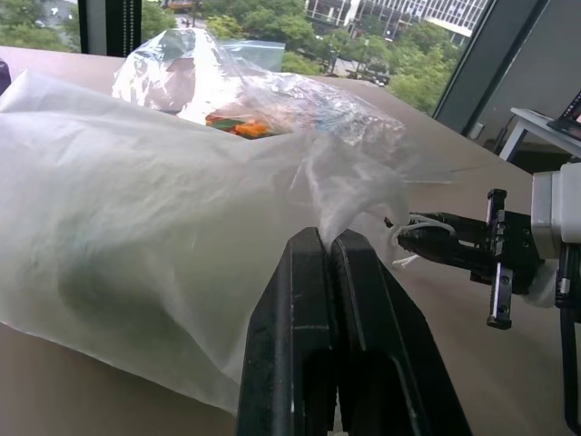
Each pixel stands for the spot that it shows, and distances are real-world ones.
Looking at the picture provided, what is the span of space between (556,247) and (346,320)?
172mm

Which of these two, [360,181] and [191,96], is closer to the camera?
[360,181]

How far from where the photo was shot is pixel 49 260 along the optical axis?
12.9 cm

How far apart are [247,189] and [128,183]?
47 mm

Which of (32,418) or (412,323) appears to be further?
(32,418)

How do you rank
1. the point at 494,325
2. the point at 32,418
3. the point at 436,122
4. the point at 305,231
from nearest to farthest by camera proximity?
the point at 305,231, the point at 32,418, the point at 494,325, the point at 436,122

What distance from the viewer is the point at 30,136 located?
0.498 ft

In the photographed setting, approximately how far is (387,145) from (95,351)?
0.408 metres

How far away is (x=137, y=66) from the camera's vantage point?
363 mm

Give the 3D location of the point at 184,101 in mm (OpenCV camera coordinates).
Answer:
(-108, -122, 362)

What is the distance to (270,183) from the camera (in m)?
0.121

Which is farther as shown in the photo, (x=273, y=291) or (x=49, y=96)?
(x=49, y=96)

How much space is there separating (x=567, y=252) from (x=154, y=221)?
0.191m

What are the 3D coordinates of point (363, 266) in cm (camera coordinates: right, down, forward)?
(1.4, 0.9, 7.2)

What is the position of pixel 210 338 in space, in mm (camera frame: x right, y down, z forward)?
(-25, 37, 111)

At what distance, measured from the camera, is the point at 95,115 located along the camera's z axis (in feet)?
0.562

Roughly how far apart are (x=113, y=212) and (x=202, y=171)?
1.38 inches

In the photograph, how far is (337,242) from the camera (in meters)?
0.082

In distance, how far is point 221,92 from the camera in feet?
1.261

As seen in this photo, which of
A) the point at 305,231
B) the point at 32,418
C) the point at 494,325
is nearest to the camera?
the point at 305,231

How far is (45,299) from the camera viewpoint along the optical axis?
13.4 centimetres

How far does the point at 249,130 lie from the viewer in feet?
1.159

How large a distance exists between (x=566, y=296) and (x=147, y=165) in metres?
0.199
